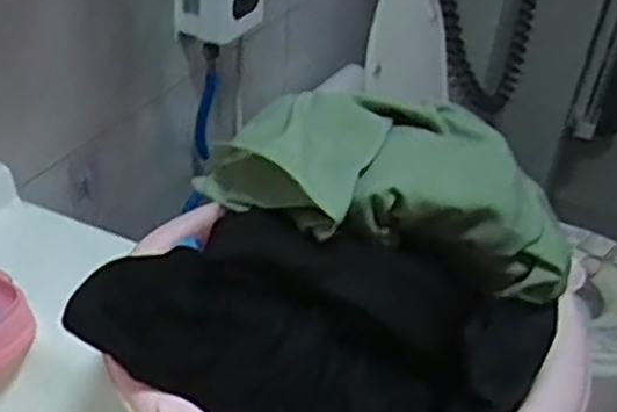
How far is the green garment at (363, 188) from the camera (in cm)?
48.7
